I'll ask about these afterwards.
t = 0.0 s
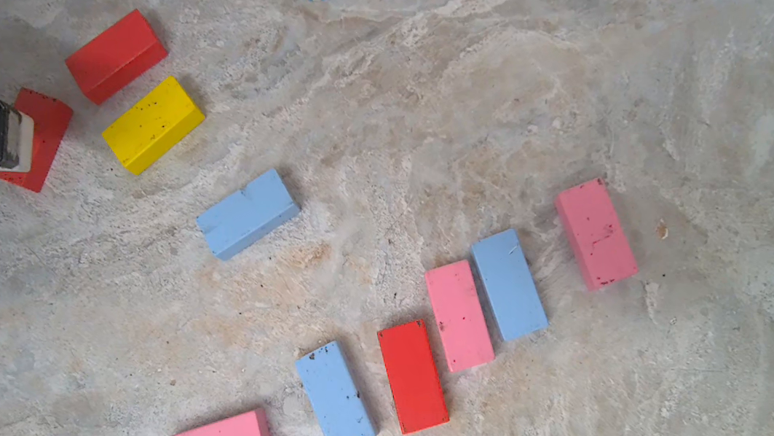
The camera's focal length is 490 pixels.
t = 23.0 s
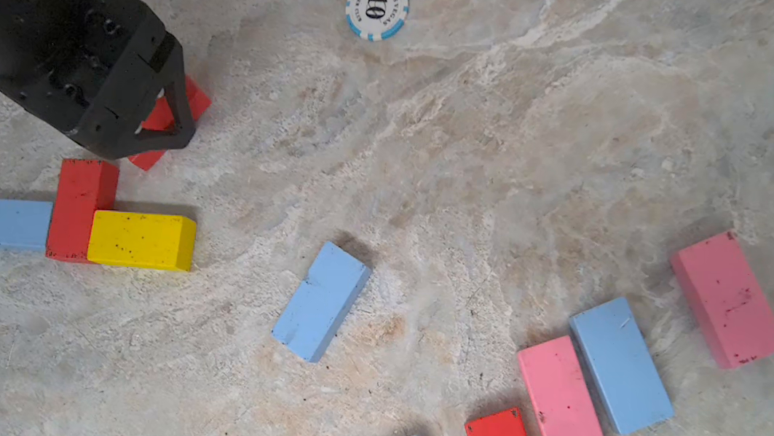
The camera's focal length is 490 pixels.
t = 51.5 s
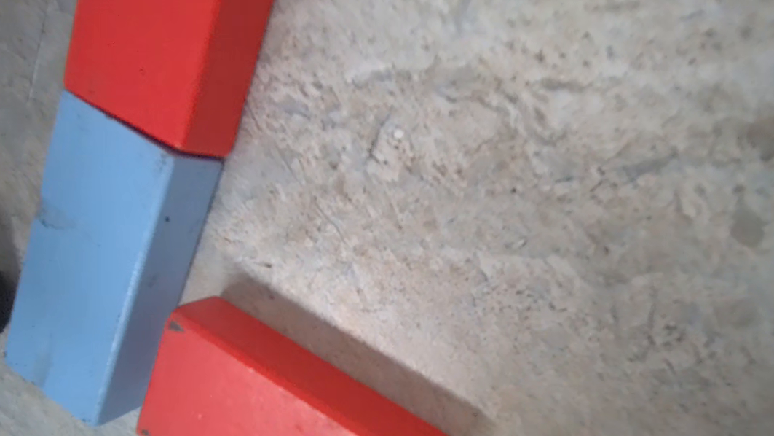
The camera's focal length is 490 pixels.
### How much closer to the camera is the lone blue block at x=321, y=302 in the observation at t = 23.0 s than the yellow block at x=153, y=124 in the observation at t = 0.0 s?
5.2 centimeters

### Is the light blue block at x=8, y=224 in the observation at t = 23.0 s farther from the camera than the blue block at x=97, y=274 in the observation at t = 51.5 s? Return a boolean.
true

